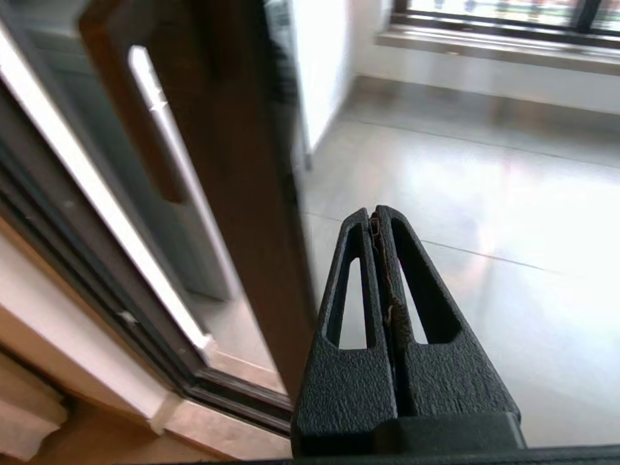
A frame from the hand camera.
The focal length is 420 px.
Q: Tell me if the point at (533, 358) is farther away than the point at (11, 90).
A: Yep.
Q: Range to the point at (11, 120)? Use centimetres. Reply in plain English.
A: Maybe 55.3 cm.
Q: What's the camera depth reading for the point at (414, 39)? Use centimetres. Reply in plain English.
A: Depth: 147.3 cm.
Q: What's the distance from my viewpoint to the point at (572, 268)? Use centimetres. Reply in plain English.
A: Depth: 117.5 cm.
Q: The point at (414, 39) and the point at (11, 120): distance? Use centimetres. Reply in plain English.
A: Looks like 131.7 cm.
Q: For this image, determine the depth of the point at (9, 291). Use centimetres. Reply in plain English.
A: About 62.3 cm from the camera.
